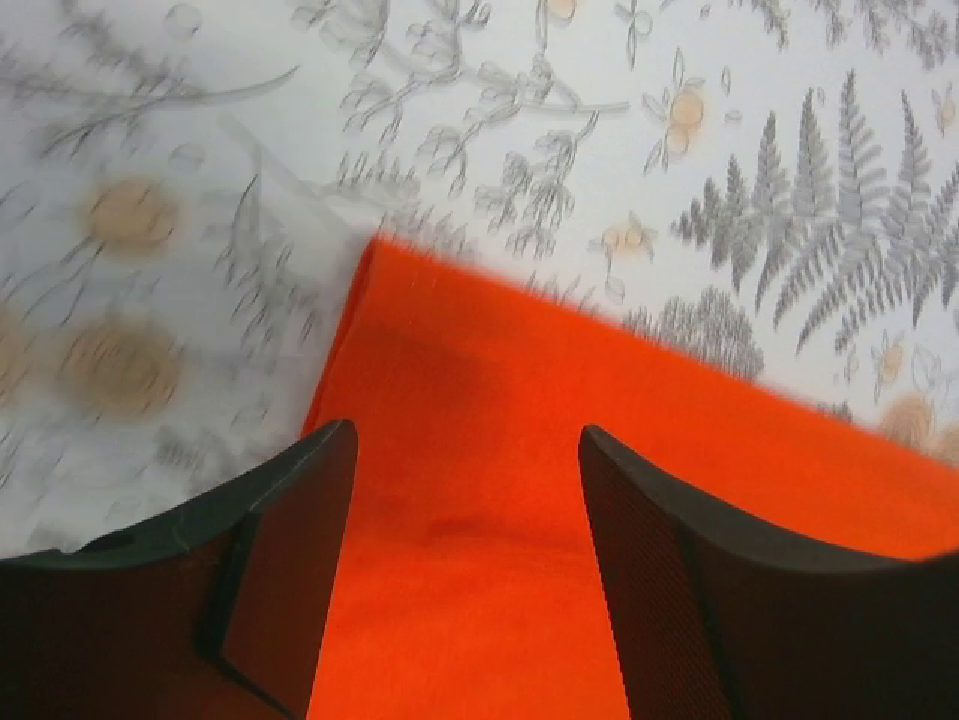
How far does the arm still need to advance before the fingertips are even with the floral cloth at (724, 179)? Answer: 9 centimetres
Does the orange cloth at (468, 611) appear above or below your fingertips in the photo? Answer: Below
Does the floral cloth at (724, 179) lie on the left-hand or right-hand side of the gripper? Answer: Right
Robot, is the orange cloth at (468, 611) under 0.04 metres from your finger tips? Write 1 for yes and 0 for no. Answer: 0
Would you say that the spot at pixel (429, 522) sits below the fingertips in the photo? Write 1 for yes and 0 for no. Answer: 1
